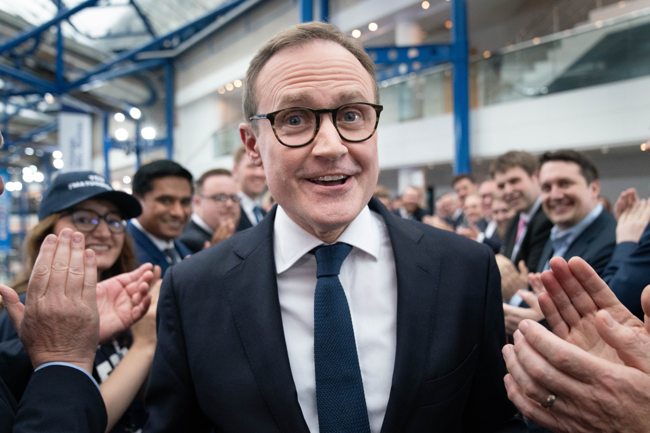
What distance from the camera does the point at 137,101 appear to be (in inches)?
672

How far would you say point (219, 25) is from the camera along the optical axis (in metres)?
14.3

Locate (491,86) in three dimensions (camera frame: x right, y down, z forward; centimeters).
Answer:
(338, -264, 841)

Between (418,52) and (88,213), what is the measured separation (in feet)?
24.6

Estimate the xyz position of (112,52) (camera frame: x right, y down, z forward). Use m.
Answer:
(-7.69, -5.95, 14.98)

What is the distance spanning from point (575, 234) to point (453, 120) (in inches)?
268

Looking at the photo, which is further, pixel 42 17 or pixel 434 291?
pixel 42 17

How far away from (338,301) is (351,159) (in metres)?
0.42

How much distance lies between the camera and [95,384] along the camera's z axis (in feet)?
3.85

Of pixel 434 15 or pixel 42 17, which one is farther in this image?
pixel 42 17

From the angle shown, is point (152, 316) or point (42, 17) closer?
point (152, 316)

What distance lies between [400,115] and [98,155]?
18.7 meters

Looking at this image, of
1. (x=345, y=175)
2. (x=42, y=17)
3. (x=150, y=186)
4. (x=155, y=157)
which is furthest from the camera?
(x=155, y=157)

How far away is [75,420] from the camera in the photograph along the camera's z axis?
104 centimetres

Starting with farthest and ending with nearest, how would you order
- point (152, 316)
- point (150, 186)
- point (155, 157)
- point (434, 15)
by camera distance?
point (155, 157) → point (434, 15) → point (150, 186) → point (152, 316)

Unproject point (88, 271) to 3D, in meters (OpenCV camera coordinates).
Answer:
(-0.68, 0.16, 1.19)

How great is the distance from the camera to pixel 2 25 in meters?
11.6

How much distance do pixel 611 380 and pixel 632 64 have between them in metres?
7.38

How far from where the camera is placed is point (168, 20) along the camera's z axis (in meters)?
15.2

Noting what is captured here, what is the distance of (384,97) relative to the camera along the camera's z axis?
367 inches

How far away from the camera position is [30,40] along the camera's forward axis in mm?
12688

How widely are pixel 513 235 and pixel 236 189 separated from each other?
2.52 metres

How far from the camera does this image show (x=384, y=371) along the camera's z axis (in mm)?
1176
